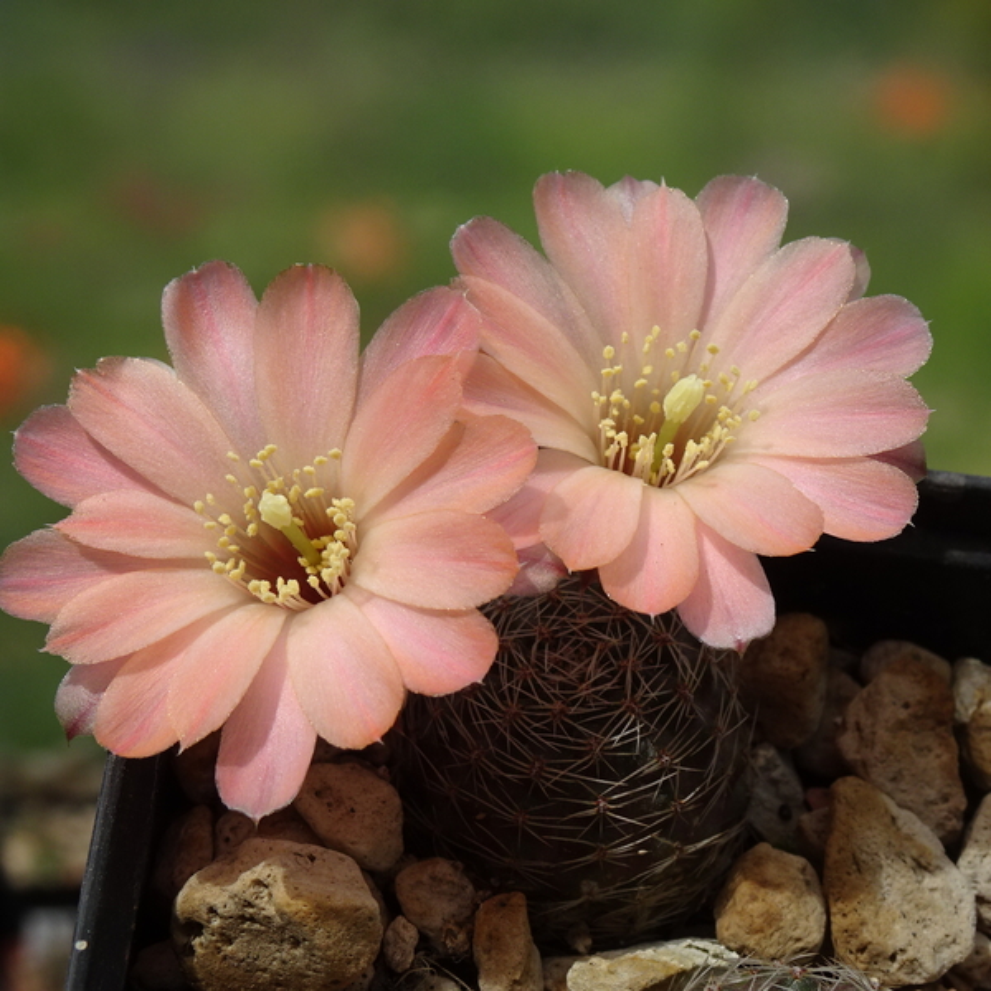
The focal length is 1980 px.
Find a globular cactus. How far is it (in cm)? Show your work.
Position in the image: (585, 767)
Endpoints: (413, 697), (740, 833)
Apparent size = √((740 − 413)² + (833 − 697)²) = 354 px
Actual size ≈ 2.8 cm
Depth = focal length × actual size ÷ apparent size = 1980 × 2.8 ÷ 354 = 15.7 cm
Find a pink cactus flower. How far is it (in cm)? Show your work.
Position in the image: (691, 392)
Endpoints: (476, 220), (882, 537)
Apparent size = √((882 − 476)² + (537 − 220)²) = 515 px
Actual size ≈ 3.9 cm
Depth = focal length × actual size ÷ apparent size = 1980 × 3.9 ÷ 515 = 15.0 cm
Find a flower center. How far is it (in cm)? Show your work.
Position in the image: (668, 408)
Endpoints: (600, 430), (755, 382)
Apparent size = √((755 − 600)² + (430 − 382)²) = 162 px
Actual size ≈ 1.3 cm
Depth = focal length × actual size ÷ apparent size = 1980 × 1.3 ÷ 162 = 15.9 cm
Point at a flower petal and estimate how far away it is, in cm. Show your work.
Position in the image: (141, 615)
Endpoints: (45, 643), (230, 582)
Apparent size = √((230 − 45)² + (643 − 582)²) = 195 px
Actual size ≈ 1.4 cm
Depth = focal length × actual size ÷ apparent size = 1980 × 1.4 ÷ 195 = 14.2 cm
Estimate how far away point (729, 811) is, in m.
0.163
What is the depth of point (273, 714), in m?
0.139
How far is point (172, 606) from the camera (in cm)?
14.4
